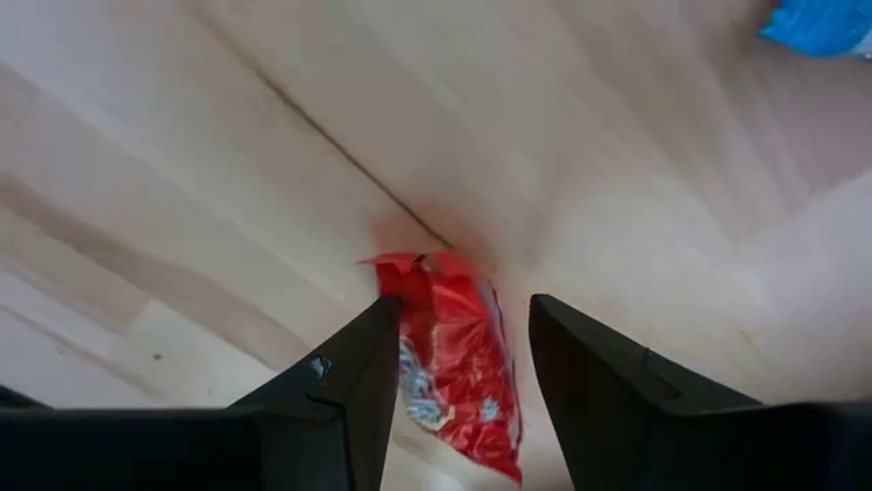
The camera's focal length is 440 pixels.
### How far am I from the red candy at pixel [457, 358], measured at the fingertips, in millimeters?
Roughly 11 millimeters

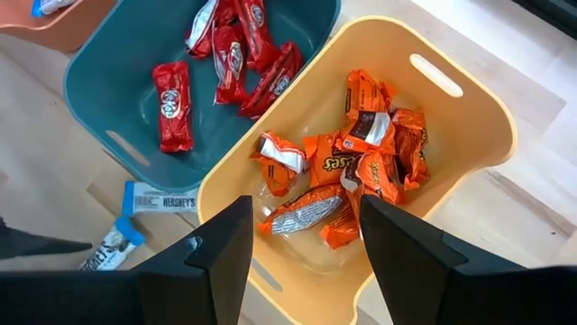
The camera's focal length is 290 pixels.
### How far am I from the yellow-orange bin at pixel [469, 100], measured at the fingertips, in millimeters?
Roughly 167 millimeters

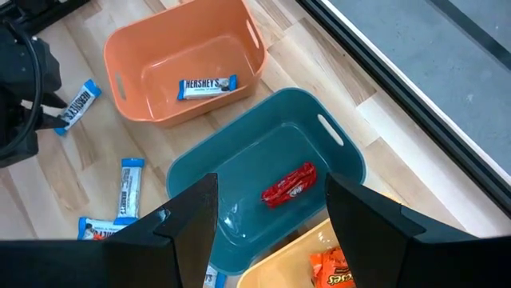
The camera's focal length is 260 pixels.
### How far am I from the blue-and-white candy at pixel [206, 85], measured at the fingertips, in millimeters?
Roughly 317 millimeters

